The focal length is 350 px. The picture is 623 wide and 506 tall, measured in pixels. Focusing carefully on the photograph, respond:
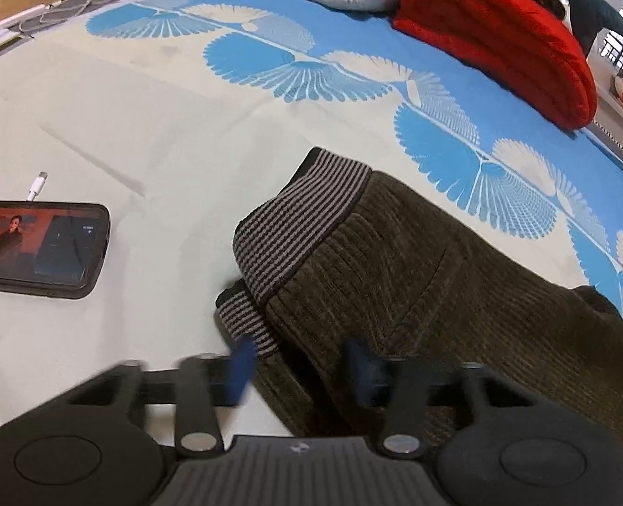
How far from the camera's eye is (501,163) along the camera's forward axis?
0.425 meters

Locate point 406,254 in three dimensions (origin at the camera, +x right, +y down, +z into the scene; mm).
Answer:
(60, 1, 212)

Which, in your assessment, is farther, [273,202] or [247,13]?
[247,13]

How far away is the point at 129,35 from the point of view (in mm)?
396

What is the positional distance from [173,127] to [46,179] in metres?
0.129

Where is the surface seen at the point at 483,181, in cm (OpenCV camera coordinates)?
(21.1, -8.8, 38.1)

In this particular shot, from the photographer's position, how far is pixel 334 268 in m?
0.188

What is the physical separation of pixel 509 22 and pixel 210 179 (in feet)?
2.406

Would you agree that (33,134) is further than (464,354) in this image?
Yes

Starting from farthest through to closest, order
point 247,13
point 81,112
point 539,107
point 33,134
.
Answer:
point 539,107
point 247,13
point 81,112
point 33,134

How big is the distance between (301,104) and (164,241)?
0.228m

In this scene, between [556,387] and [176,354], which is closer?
[176,354]

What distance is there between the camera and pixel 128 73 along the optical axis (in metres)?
0.335

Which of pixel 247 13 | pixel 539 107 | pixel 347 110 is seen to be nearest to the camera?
pixel 347 110

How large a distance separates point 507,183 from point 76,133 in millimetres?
505

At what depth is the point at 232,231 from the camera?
0.797 feet

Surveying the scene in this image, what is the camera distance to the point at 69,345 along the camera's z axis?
16.6 cm

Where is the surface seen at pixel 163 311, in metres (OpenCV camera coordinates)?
(-0.091, 0.036, 0.197)

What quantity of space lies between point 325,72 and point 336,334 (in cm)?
38.2

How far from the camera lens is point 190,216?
0.792 ft

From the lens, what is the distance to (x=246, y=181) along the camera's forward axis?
0.274m

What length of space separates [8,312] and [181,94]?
0.276m

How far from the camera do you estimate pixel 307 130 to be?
334 millimetres
